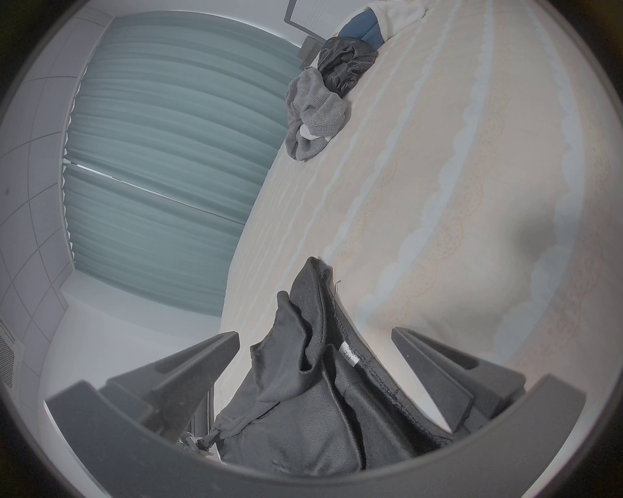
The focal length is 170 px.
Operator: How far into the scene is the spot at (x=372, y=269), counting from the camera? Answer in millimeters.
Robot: I'd say 125 mm.
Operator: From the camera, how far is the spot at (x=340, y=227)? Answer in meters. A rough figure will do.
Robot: 0.18 m or so.
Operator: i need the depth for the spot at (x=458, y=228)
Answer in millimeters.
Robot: I'd say 76 mm.
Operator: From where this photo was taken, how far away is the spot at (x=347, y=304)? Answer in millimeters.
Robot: The camera is 136 mm from the spot at (x=347, y=304).
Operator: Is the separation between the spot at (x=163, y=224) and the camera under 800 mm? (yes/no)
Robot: no
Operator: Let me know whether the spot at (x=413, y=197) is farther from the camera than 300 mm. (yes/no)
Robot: no
